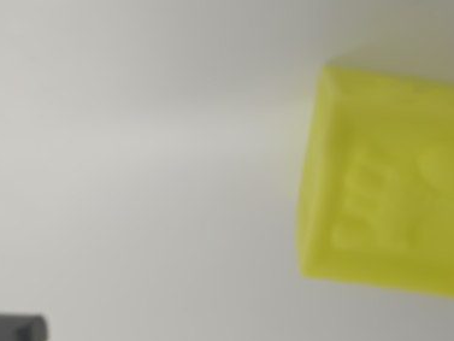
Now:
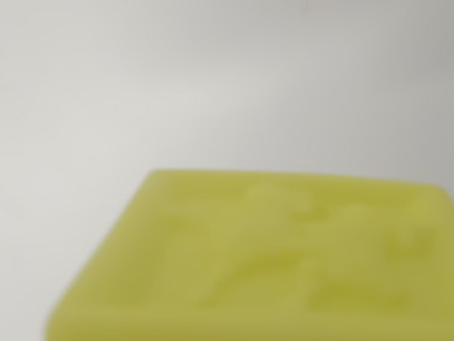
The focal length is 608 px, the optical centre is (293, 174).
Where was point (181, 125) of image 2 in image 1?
[245, 127]
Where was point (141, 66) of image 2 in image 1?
[206, 50]
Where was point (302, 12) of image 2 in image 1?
[417, 3]
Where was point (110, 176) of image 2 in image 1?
[148, 180]
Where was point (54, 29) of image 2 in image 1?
out of view
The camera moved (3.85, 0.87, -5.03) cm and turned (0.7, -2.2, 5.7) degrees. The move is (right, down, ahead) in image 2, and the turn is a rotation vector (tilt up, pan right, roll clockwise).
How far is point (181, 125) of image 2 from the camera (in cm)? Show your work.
Match in image 1: (245, 127)
Lens distortion: small
Without the rotation = (245, 127) rotated by (-0.7, 2.2, -5.7) degrees = (264, 138)
Shift in x = 264 − 181 = 83 px
Pixels from centre = 264 − 293 = -29 px
Depth = (focal length × move right − pixels from centre × move ahead) / shift = (608 × 3.85 − (-29) × (-5.03)) / 83 = (2340.8 − 145.87) / 83 = 2194.93 / 83 = 26.4 cm
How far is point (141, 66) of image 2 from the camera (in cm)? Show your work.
Match in image 1: (206, 50)
Lens distortion: small
Without the rotation = (206, 50) rotated by (-0.7, 2.2, -5.7) degrees = (218, 66)
Shift in x = 218 − 141 = 77 px
Pixels from centre = 218 − 293 = -75 px
Depth = (focal length × move right − pixels from centre × move ahead) / shift = (608 × 3.85 − (-75) × (-5.03)) / 77 = (2340.8 − 377.25) / 77 = 1963.55 / 77 = 25.5 cm
